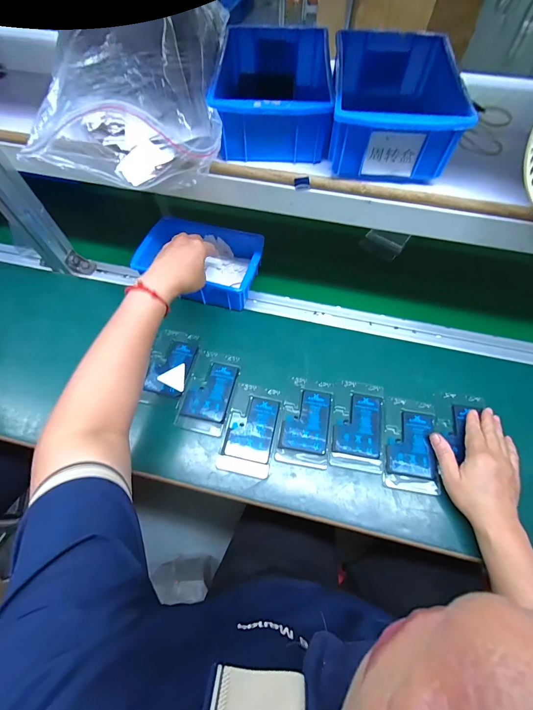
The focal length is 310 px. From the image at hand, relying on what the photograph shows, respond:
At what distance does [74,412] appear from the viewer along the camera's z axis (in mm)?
314

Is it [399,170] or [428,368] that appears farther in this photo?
[428,368]

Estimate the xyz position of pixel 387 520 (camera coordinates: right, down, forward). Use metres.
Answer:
(0.156, 0.214, 0.404)

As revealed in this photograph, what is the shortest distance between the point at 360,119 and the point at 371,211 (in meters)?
0.118

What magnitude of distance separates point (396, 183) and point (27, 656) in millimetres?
476

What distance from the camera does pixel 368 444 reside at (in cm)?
44.3

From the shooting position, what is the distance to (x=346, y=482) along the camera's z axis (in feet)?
1.386

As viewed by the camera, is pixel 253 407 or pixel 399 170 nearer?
pixel 399 170

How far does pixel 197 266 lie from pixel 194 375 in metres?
0.167

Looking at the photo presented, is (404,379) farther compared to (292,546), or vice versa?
(292,546)

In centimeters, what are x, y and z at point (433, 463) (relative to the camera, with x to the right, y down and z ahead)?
(23.1, 15.0, 43.1)

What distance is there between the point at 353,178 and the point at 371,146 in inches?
1.44

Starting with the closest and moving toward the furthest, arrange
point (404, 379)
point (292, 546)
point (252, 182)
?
point (252, 182)
point (404, 379)
point (292, 546)

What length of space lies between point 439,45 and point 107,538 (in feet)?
2.017

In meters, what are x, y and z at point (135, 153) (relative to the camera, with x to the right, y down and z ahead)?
(-0.152, -0.235, 0.364)

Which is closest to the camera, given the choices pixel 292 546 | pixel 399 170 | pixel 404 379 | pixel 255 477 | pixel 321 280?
pixel 399 170

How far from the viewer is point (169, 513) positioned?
0.952m

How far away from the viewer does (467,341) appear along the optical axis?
1.702 ft

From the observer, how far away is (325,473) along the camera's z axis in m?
0.428

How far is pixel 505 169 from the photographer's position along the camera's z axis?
1.250ft

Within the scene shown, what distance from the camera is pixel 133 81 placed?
0.363 meters

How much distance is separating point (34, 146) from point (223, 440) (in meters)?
0.398

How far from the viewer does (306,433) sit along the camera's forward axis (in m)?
0.450
